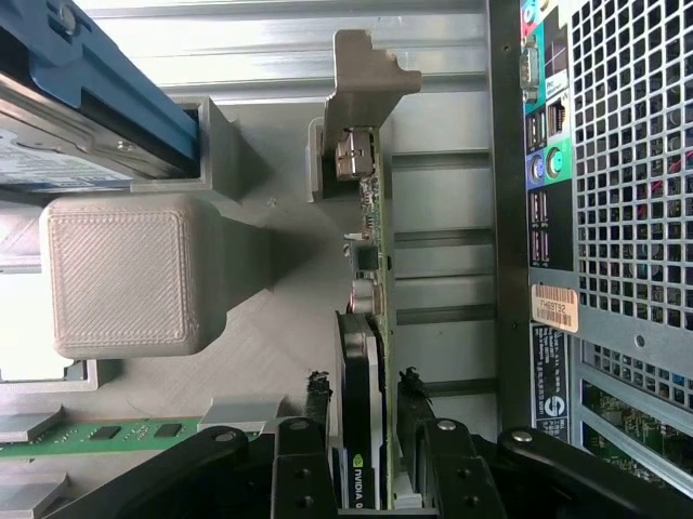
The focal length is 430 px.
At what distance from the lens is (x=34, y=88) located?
0.083 metres

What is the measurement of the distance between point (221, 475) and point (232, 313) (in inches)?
5.11

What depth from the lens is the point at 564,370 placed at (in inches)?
8.09

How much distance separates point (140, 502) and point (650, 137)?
15.8 cm

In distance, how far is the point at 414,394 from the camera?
0.135 m

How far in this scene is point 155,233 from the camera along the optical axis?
2.83 inches

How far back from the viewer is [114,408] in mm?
213

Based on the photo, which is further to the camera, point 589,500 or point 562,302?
point 562,302

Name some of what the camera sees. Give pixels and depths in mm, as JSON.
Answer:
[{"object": "grey block", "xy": [125, 282], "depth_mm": 72}, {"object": "gpu", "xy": [361, 401], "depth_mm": 139}, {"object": "computer case", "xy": [509, 215], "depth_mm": 203}, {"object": "grey holder", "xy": [221, 151], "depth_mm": 184}, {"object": "hard drive", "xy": [86, 96], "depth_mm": 96}]

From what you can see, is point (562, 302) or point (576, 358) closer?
point (562, 302)

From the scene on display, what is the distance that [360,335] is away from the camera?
0.144 meters

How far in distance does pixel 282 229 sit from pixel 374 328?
8.9 centimetres

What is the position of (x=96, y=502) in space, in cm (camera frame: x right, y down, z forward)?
(-4.3, 4.1, 7.3)

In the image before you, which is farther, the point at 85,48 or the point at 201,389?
the point at 201,389

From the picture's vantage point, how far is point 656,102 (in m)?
0.122

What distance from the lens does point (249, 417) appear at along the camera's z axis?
196 millimetres

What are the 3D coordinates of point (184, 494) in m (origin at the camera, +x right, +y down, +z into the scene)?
(-0.031, 0.045, 0.082)

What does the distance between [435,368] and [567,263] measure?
86mm
